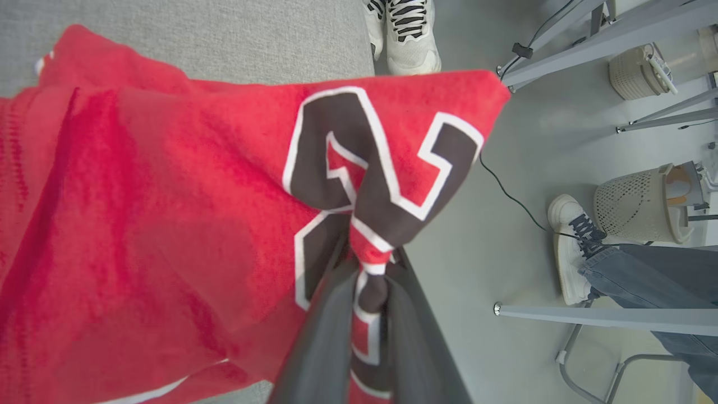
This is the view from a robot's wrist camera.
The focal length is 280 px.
depth of the surface at 249,33
(in cm) No need to be exact.
=> 20 centimetres
What's the range from the camera to the surface at 517,253 in cm? No need to be exact.
=> 89 centimetres
In this picture, how far from the camera is the surface at 633,346 in cm? No need to be exact.
=> 100 centimetres
Calculate the distance from the surface at 587,359 to the surface at 517,253. (in cm) No need to be exact.
=> 52 centimetres
